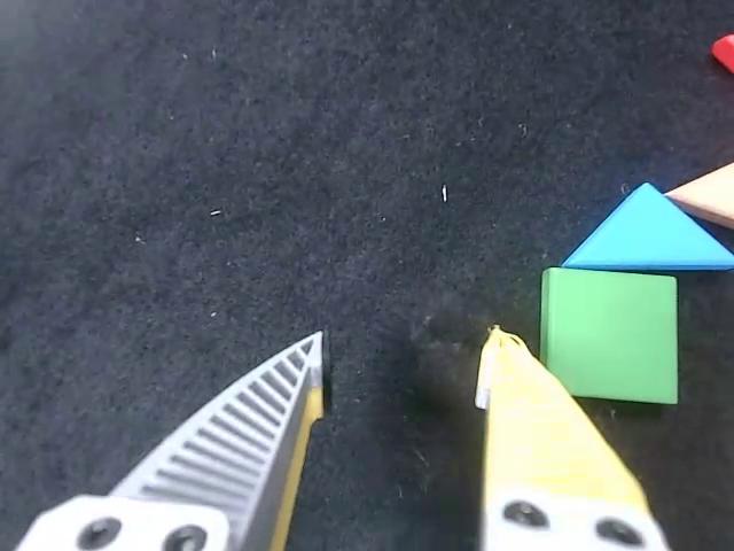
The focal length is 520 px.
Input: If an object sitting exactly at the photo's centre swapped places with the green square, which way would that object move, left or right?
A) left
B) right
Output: B
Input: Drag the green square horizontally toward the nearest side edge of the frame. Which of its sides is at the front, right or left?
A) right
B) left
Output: A
